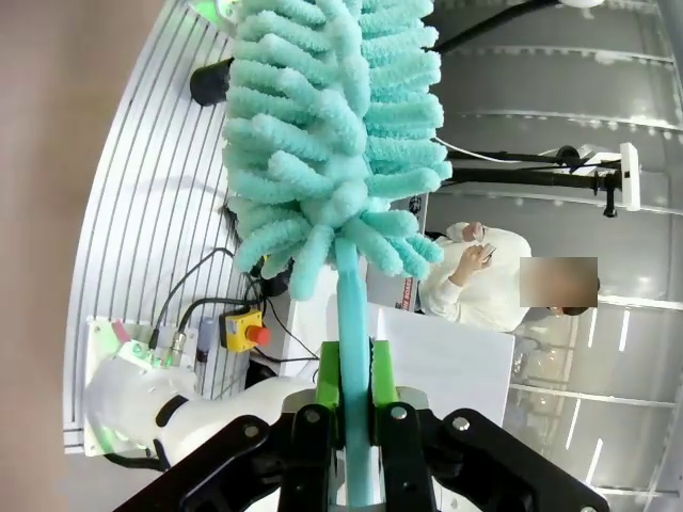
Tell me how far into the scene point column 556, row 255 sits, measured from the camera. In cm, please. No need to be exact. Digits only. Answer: 213
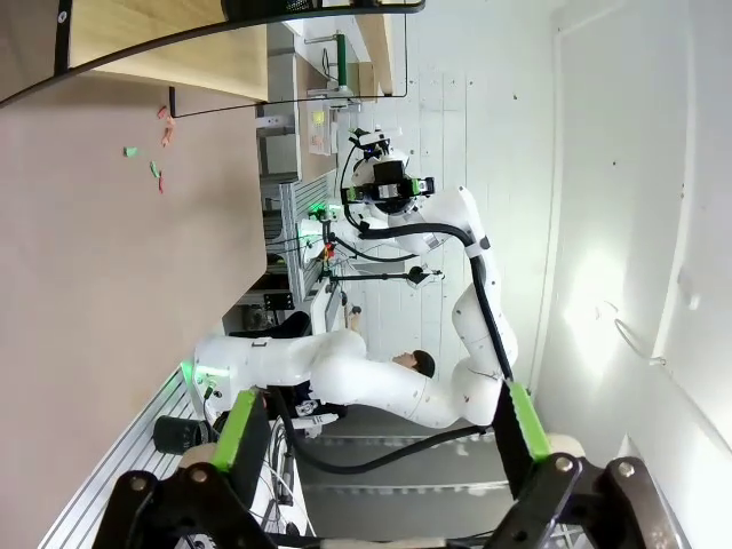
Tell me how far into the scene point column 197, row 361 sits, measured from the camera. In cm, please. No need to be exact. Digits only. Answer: 89
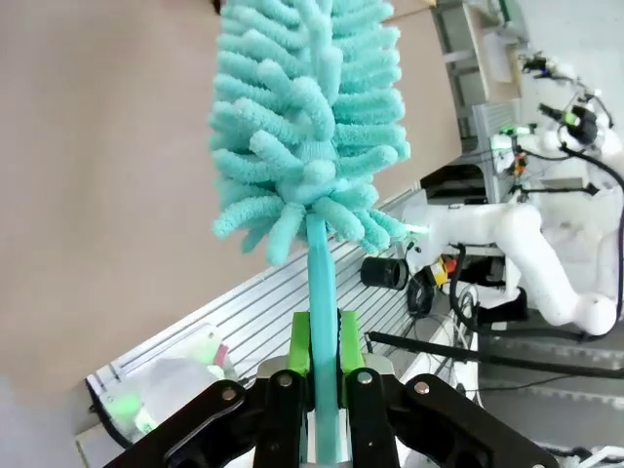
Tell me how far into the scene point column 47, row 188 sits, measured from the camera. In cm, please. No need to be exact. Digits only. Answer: 29
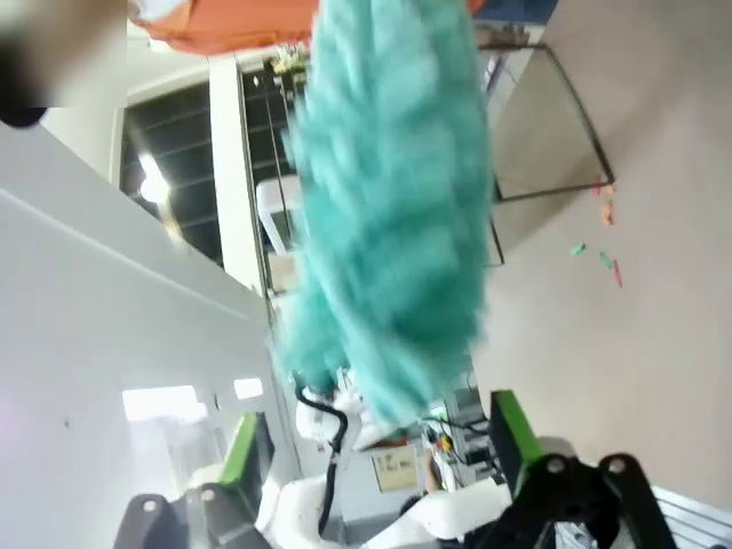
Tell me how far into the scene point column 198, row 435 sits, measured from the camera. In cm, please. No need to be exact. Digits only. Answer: 295
